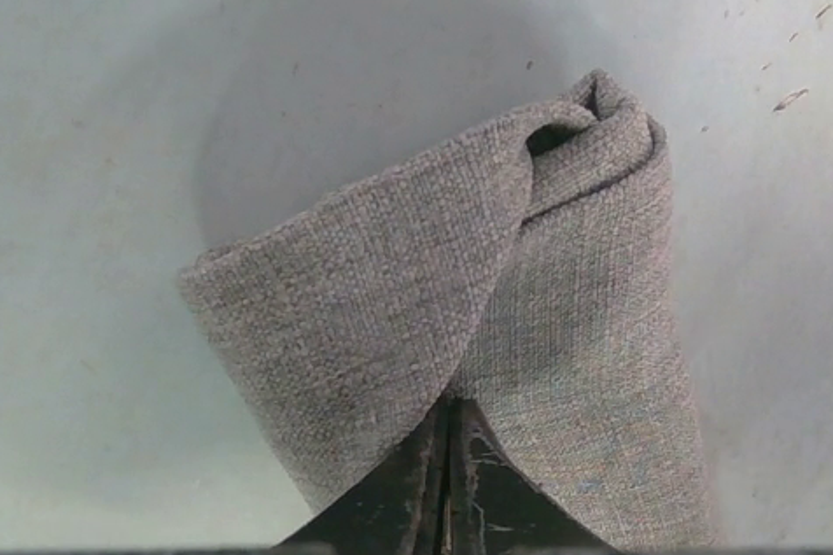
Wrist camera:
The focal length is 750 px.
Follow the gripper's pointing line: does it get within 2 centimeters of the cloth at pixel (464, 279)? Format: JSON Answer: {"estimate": false}
